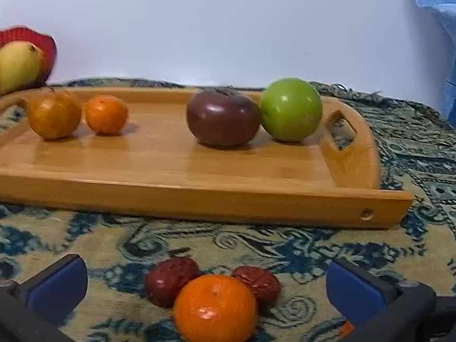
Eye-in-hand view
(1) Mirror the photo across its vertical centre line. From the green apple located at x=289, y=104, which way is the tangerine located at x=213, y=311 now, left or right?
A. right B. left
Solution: A
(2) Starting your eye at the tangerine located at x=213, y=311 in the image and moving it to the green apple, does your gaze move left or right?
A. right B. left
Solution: A
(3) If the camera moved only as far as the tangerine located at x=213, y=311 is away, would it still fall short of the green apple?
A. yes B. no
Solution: A
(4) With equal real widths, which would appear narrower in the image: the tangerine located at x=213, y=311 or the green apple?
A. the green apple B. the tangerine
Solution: A
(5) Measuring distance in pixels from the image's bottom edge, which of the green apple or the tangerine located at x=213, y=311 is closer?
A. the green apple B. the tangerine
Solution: B
